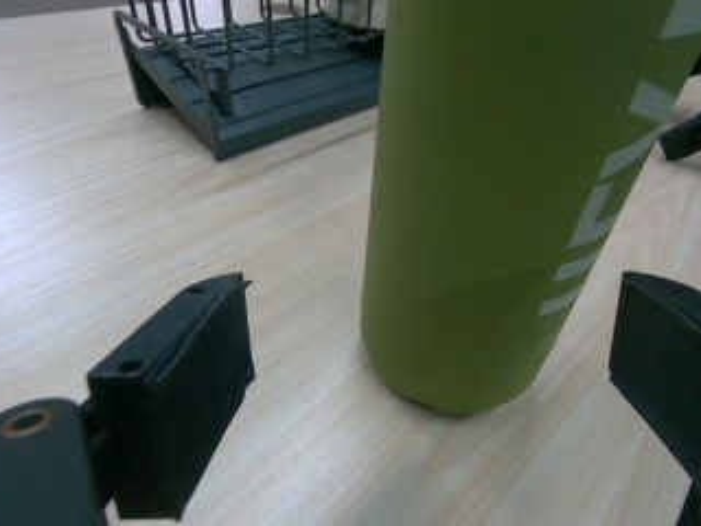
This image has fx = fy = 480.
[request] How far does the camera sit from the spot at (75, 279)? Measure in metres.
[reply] 0.209
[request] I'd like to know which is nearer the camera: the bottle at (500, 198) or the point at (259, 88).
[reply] bottle
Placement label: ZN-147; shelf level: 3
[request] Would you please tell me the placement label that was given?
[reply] It is ZN-147.
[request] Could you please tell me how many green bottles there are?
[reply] There is one green bottle.
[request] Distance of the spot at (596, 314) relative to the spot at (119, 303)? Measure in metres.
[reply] 0.204
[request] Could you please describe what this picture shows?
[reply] A green bottle with pale lettering stands on a light wood-grain surface between two dark gripper fingers, with a dark wire rack behind it.
